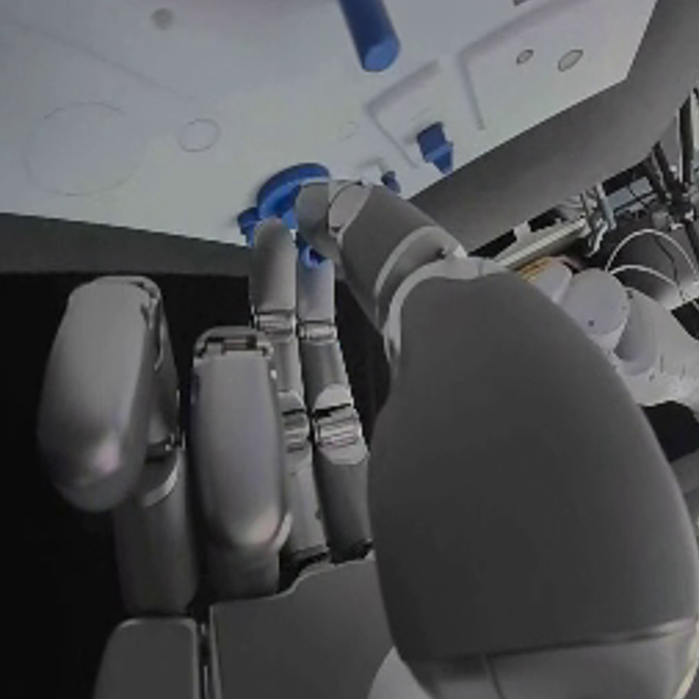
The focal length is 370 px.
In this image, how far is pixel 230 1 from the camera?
0.391 ft

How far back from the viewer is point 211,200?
9.57 inches

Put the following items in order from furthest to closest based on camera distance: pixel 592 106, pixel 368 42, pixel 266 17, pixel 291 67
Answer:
pixel 592 106 → pixel 291 67 → pixel 266 17 → pixel 368 42

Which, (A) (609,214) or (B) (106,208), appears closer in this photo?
(B) (106,208)

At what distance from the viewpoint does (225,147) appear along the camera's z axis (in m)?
0.202

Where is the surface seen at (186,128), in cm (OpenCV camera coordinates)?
(-8.8, -9.1, 17.3)

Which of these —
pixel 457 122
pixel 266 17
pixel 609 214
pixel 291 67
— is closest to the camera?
pixel 266 17

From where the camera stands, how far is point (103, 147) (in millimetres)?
155

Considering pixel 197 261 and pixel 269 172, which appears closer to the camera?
pixel 269 172

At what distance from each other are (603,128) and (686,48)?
0.467ft

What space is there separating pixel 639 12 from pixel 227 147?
303 millimetres

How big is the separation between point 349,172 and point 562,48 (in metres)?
0.179

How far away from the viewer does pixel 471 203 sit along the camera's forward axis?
0.469 metres

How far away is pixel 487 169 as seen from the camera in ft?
1.275

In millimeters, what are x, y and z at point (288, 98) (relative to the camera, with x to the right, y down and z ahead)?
(-36, -110, 187)

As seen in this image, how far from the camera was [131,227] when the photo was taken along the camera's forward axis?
0.748 ft

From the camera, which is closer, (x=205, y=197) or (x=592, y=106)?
(x=205, y=197)

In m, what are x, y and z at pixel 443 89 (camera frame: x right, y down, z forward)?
(0.060, -0.140, 0.220)

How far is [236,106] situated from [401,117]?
116 millimetres

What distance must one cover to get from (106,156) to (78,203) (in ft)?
0.114

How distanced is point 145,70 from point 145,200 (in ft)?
0.302

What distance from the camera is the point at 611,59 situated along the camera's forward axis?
22.8 centimetres

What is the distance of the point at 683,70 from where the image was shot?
0.882 ft
